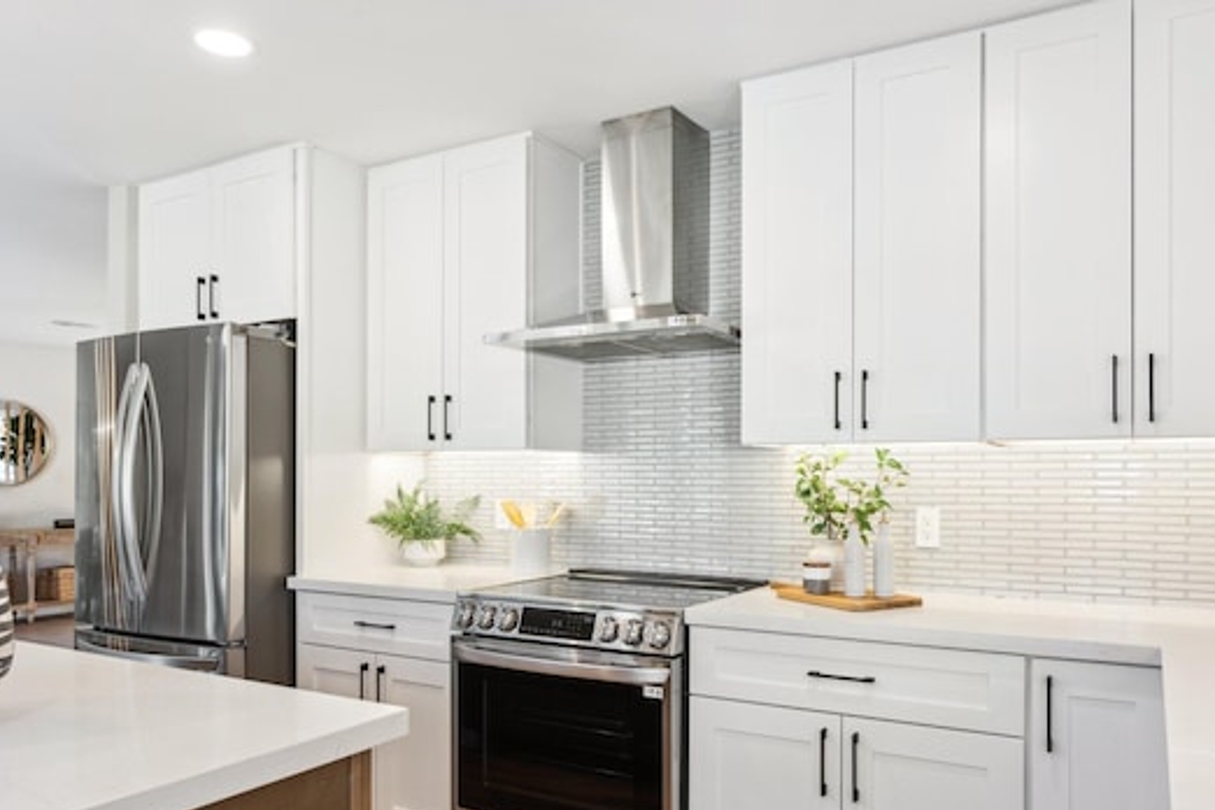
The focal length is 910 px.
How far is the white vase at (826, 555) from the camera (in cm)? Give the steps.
Endpoints: (831, 538), (832, 590)
Physical size ≈ 15.3 cm
Size in pixels = √((832 - 831)² + (590 - 538)²) = 52 px
Distance from the camera = focal length × physical size / size in pixels = 910 × 15.3 / 52 = 267.8 cm
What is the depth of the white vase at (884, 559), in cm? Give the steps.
Endpoints: (881, 522), (884, 596)
Physical size ≈ 21.2 cm
Size in pixels = √((884 - 881)² + (596 - 522)²) = 74 px
Distance from the camera = focal length × physical size / size in pixels = 910 × 21.2 / 74 = 260.7 cm
